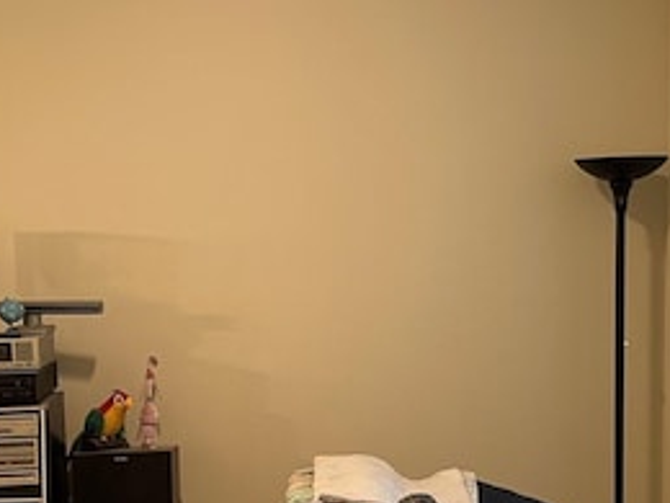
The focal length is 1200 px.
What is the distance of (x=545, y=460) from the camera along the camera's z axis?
13.5 ft

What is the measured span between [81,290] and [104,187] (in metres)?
0.36

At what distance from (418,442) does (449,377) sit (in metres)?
0.25

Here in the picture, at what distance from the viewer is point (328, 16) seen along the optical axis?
412 cm

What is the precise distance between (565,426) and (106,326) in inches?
63.7

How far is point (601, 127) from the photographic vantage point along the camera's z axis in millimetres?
4109

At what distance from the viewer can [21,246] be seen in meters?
4.13

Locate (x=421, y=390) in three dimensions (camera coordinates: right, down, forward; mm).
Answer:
(298, 482, 4130)

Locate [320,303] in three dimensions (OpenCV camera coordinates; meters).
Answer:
(-0.05, 0.18, 4.13)

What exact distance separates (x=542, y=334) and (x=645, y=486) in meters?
0.64

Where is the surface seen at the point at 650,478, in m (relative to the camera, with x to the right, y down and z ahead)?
(1.09, 0.78, 4.09)

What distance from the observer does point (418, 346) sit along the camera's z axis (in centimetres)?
413

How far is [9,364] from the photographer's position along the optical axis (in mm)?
3665

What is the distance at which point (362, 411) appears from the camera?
4130 mm

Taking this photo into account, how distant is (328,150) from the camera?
4.13 meters

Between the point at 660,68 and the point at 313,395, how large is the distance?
1.60 metres

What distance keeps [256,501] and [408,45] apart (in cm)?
164

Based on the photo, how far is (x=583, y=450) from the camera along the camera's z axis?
4.12 meters
